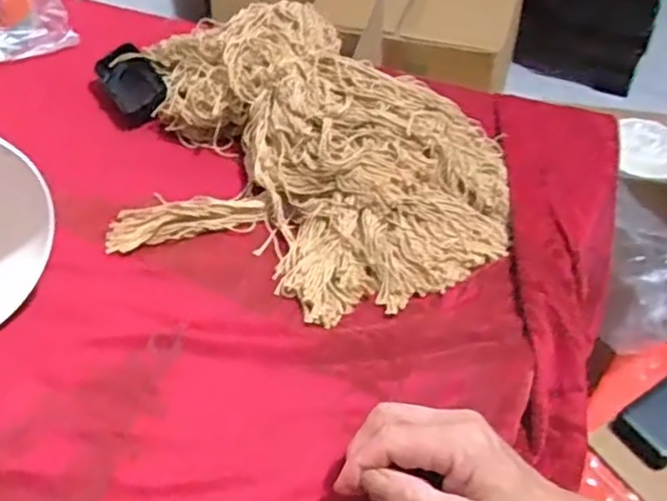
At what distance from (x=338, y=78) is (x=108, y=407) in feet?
1.131

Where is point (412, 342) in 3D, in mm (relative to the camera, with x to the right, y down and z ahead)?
(57, 66, 482)

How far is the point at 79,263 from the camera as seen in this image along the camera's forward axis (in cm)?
54.2

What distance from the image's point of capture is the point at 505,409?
0.447 meters

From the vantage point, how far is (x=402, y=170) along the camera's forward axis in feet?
1.790

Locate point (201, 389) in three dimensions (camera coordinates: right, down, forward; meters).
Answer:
(-0.091, 0.095, 0.460)

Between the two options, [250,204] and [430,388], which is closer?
[430,388]

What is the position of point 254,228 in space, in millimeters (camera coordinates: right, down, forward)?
(-67, -19, 569)

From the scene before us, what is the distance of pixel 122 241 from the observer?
556 mm

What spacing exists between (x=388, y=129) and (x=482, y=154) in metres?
0.090

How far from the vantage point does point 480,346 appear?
0.483 m

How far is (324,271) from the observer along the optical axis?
1.713ft

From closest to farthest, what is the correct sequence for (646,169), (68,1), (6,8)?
(6,8) < (68,1) < (646,169)

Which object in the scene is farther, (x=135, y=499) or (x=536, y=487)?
(x=135, y=499)

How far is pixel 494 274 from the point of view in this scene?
525 millimetres

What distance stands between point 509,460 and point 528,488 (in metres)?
0.017

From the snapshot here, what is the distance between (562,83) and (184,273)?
6.610 feet

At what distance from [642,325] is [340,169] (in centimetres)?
50.9

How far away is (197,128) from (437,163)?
0.238 meters

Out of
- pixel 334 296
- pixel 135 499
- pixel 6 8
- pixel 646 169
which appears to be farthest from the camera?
pixel 646 169

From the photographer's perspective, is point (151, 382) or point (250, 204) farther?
point (250, 204)

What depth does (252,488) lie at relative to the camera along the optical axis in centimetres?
41.2

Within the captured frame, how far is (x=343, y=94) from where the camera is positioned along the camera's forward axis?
59.8 cm
